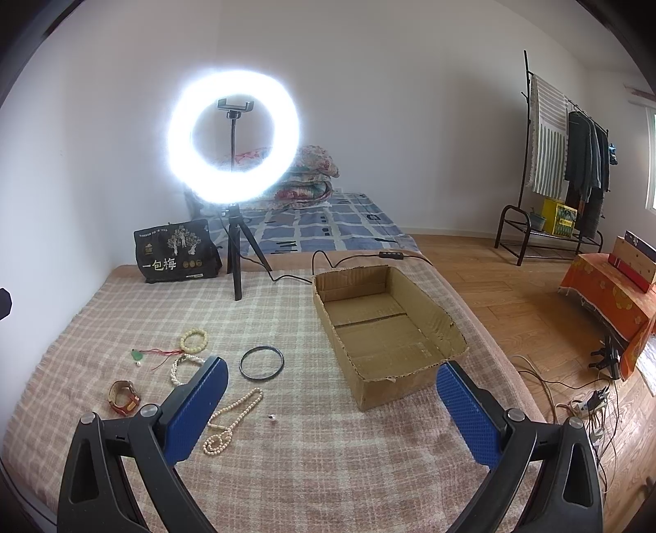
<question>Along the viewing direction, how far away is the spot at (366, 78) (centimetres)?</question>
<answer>125.6</answer>
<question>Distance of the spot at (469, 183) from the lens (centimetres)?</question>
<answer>165.9</answer>
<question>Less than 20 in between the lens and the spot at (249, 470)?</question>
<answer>Yes</answer>
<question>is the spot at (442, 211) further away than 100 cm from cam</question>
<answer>Yes</answer>
